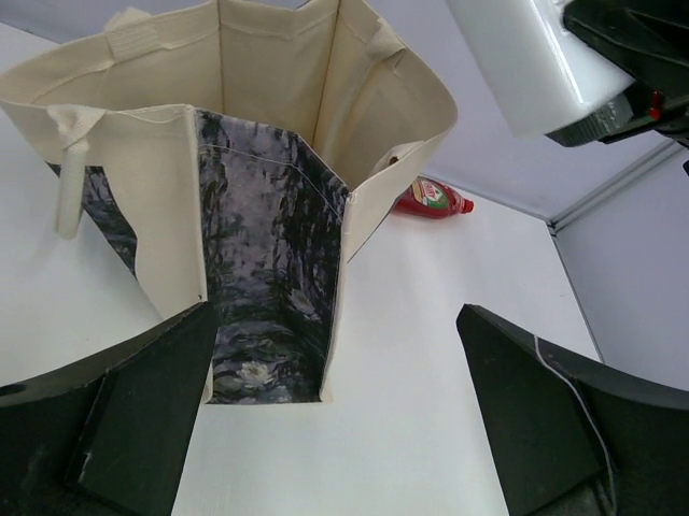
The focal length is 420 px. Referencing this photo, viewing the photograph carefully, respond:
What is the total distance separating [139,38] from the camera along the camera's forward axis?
0.335m

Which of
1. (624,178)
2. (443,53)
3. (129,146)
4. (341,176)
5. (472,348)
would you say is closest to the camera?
(472,348)

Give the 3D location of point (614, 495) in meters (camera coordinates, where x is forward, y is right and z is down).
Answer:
(0.071, 0.046, 0.040)

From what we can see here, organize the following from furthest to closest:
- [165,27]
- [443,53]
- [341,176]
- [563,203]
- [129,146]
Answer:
1. [563,203]
2. [443,53]
3. [341,176]
4. [165,27]
5. [129,146]

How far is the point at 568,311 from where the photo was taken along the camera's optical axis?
2.855ft

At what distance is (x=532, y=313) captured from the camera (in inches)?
31.60

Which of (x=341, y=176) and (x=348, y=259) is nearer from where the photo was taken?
(x=348, y=259)

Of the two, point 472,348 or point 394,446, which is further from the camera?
point 394,446

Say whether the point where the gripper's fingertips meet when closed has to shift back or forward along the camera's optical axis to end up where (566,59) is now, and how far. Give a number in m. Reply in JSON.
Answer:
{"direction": "forward", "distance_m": 0.056}

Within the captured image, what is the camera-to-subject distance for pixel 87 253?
461mm

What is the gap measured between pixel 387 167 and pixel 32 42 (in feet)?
1.941

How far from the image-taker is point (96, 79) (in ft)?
1.111

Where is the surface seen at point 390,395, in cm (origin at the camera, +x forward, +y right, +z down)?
(55.5, 5.8, 17.7)

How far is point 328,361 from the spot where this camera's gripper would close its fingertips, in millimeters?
271

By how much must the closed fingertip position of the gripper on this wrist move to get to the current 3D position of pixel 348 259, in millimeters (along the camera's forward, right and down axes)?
(156, 3, -21)

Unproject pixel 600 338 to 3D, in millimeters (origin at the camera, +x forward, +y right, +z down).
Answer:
(937, 573, 172)

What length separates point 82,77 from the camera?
33.0 cm

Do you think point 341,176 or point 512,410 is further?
point 341,176

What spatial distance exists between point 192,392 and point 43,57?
308 millimetres

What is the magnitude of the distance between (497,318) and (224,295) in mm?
307

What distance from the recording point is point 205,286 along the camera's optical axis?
14.30 inches

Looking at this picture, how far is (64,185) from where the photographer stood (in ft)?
0.946

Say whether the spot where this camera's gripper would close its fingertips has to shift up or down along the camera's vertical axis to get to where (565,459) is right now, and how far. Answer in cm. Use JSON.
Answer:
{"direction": "down", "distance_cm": 2.1}

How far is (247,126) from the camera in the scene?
286mm

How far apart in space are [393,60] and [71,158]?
0.282 metres

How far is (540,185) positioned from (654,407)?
3.349 feet

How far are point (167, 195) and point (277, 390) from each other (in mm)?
246
